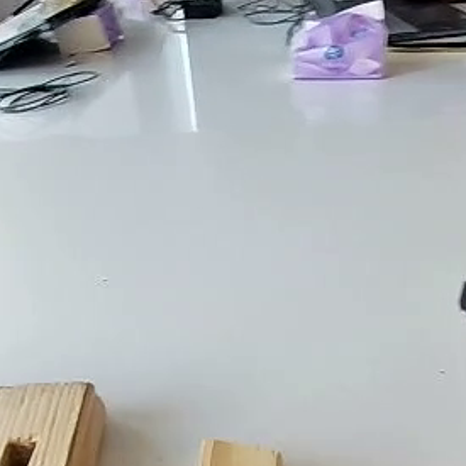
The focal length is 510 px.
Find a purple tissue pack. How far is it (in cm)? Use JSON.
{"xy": [343, 46], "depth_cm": 65.1}
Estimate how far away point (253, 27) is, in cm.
96.4
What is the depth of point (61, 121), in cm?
63.2
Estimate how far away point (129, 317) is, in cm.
32.5
